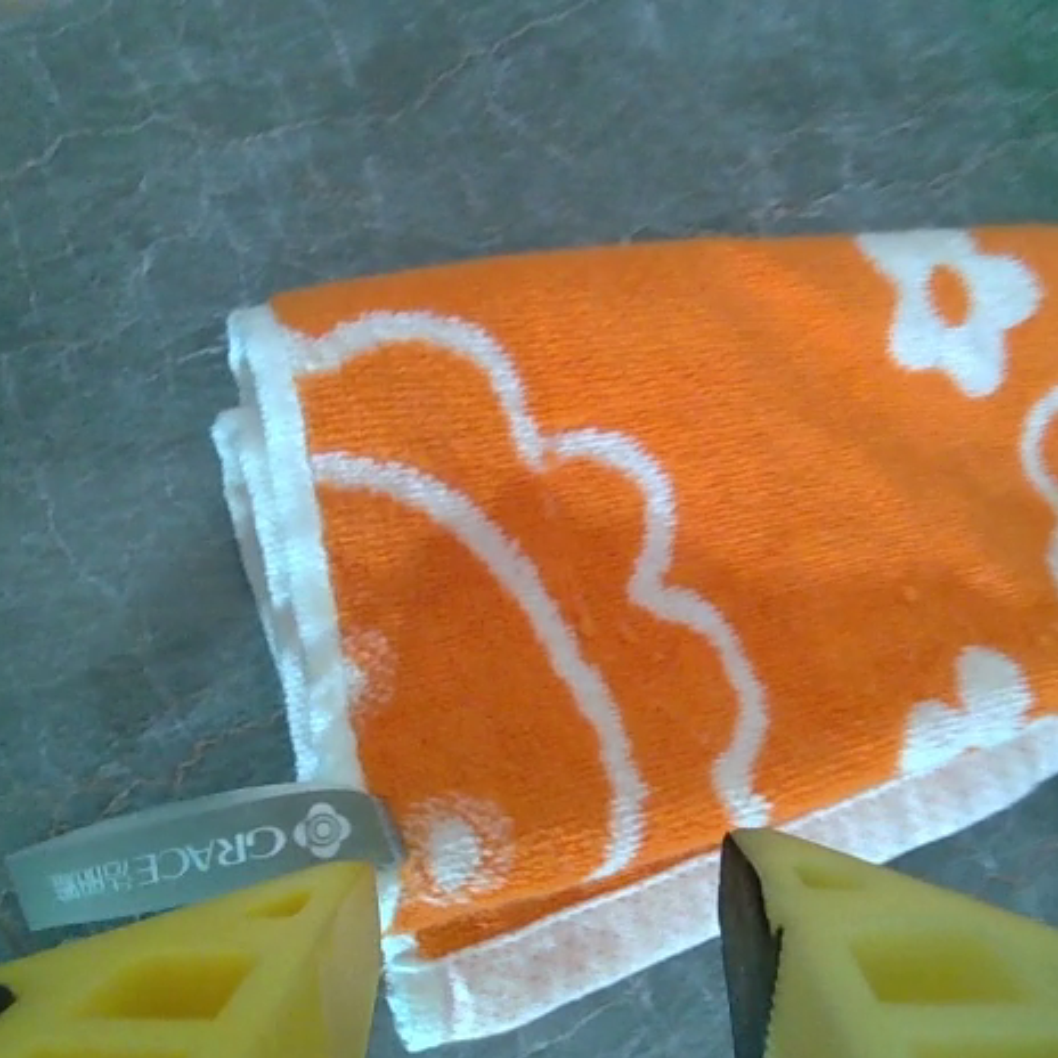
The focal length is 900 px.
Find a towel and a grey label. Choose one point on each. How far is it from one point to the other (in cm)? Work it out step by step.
Towel: pixel (650, 548), depth ≈ 17.0 cm
Grey label: pixel (178, 853), depth ≈ 13.4 cm
Offset across the image ≈ 8.8 cm
Depth offset = 17.0 − 13.4 = 3.6 cm
Straight-line distance = √(offset across the image² + depth offset²) = √(8.8² + 3.6²) = 9.5 cm
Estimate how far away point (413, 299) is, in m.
0.160
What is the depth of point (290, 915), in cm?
7.8
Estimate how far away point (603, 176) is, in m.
0.203
